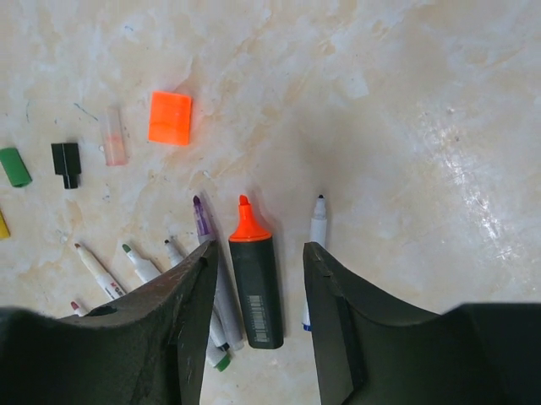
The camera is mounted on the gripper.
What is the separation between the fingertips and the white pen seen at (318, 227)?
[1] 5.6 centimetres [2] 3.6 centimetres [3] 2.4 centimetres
[1] 5.6 centimetres

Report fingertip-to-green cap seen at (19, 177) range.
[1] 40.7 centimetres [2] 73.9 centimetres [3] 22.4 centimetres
[3] 22.4 centimetres

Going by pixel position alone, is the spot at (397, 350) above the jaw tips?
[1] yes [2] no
[2] no

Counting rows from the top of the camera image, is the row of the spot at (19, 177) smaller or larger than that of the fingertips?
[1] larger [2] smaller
[2] smaller

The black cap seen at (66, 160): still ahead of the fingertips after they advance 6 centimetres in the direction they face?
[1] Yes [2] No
[1] Yes

